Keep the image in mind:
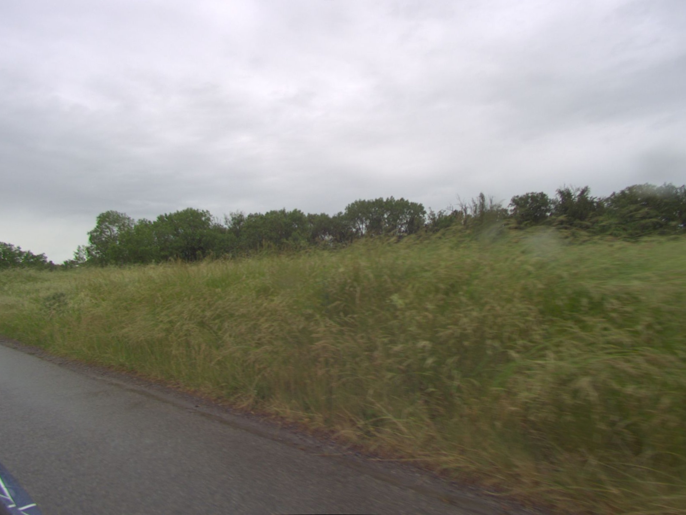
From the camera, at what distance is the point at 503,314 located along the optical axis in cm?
406

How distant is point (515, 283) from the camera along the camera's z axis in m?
4.39

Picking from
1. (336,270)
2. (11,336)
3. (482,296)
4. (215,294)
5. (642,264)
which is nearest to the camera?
(642,264)

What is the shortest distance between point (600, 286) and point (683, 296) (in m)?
0.61

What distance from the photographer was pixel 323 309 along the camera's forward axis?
18.8 ft

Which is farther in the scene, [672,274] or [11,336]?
[11,336]

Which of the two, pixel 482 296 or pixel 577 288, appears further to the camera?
pixel 482 296

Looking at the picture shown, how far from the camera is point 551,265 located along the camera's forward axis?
4398 mm

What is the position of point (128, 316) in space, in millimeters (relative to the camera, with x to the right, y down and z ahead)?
(-3547, 947, 6996)

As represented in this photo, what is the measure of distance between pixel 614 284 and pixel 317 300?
3.43m

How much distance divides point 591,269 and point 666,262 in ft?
2.08

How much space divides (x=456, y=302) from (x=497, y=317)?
0.88 m

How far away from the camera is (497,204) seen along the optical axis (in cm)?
558

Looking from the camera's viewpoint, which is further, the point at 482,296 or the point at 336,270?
the point at 336,270

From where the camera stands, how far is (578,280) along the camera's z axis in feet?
12.8

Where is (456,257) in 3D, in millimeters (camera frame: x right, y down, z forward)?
(1390, -3, 5267)

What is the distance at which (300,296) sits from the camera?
5824 millimetres

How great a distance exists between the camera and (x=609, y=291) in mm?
3889

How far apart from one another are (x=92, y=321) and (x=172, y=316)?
2.14 metres

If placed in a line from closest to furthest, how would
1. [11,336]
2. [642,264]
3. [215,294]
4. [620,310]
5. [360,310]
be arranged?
1. [620,310]
2. [642,264]
3. [360,310]
4. [215,294]
5. [11,336]

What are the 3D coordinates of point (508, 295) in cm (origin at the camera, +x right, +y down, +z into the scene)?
(155, 34, 406)

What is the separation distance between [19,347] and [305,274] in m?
6.61

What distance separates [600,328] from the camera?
10.8 feet
